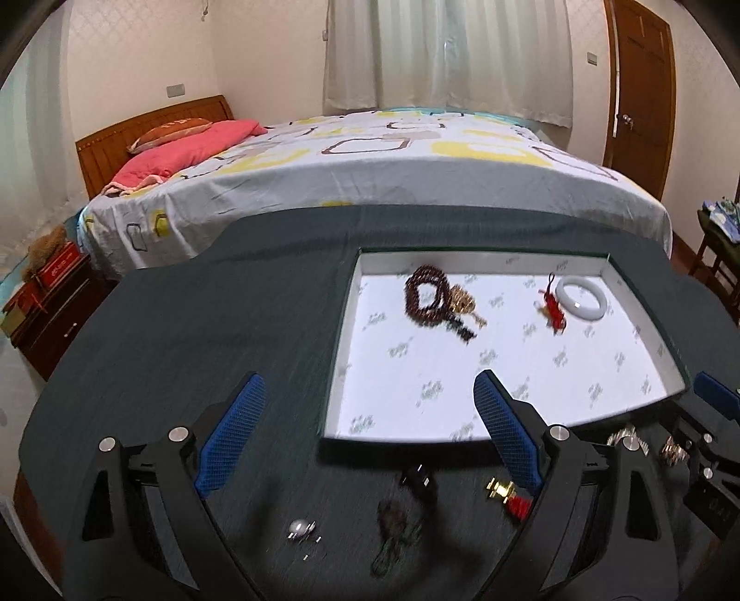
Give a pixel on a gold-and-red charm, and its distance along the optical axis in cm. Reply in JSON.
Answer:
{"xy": [506, 493], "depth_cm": 13.7}

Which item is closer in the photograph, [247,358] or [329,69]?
[247,358]

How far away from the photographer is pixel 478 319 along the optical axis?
26.0 centimetres

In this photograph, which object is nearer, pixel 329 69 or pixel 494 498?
pixel 494 498

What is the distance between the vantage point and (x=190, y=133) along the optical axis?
1.013 meters

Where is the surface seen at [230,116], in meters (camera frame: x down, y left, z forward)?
(-1.411, 1.085, 1.687)

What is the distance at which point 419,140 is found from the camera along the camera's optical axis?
0.660 metres

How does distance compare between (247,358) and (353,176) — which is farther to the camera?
(353,176)

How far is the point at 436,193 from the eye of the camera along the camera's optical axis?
509mm

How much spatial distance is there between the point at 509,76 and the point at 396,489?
6.620 ft

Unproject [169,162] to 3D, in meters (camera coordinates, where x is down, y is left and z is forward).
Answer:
(-0.538, 0.794, 0.829)

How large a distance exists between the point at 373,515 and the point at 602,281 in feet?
1.219

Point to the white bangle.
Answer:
(580, 301)

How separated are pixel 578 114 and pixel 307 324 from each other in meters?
2.235

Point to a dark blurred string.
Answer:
(395, 523)

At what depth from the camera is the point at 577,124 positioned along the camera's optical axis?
1.320m

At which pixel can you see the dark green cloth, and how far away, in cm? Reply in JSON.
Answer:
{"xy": [185, 324], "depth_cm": 28.7}

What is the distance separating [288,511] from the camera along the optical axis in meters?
0.143

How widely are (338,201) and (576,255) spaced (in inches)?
17.35

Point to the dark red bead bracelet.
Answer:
[425, 296]

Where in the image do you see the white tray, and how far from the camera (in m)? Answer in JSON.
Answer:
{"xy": [348, 324], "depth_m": 0.249}

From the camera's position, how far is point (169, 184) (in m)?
0.695

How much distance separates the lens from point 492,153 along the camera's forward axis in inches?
20.42
